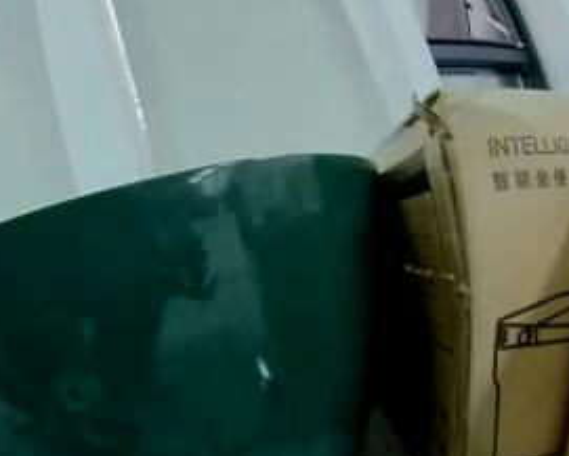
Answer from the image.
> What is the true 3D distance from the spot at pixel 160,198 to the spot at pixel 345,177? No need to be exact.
201 mm
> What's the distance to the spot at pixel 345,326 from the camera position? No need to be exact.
370 mm
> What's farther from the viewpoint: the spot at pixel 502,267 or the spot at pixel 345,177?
the spot at pixel 345,177
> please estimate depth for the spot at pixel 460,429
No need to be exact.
324 mm
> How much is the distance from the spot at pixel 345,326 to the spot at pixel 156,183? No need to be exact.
261 mm
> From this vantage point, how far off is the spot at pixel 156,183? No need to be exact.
279 mm
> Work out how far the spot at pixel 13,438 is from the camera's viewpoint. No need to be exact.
209 mm
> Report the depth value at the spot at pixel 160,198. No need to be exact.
280 mm
